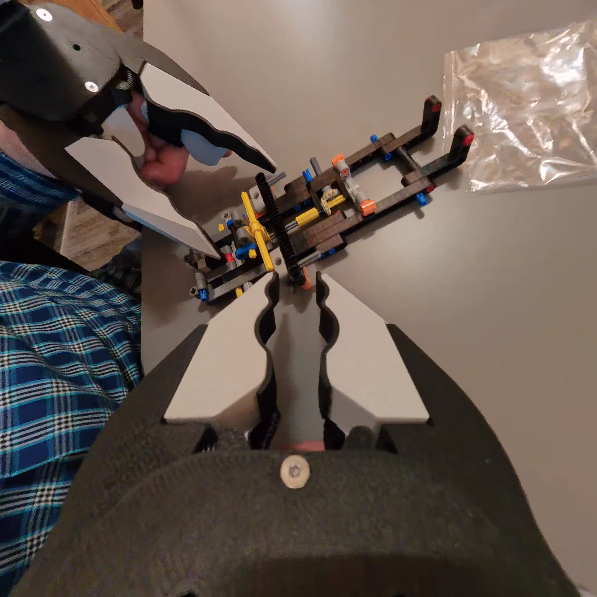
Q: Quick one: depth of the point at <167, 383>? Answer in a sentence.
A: Its depth is about 7.1 cm.
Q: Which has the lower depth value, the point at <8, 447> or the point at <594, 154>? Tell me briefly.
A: Looks like the point at <8, 447>.
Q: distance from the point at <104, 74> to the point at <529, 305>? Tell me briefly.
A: Roughly 27.8 cm in a straight line.
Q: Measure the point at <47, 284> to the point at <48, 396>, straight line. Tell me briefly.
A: Looks like 13.8 cm.
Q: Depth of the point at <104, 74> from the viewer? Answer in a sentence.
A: The depth is 15.2 cm.
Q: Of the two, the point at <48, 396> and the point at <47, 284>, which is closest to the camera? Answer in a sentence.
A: I'd say the point at <48, 396>.
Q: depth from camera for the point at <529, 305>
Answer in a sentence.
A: That's 13.2 cm.
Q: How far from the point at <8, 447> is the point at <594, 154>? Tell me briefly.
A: Roughly 33.0 cm in a straight line.
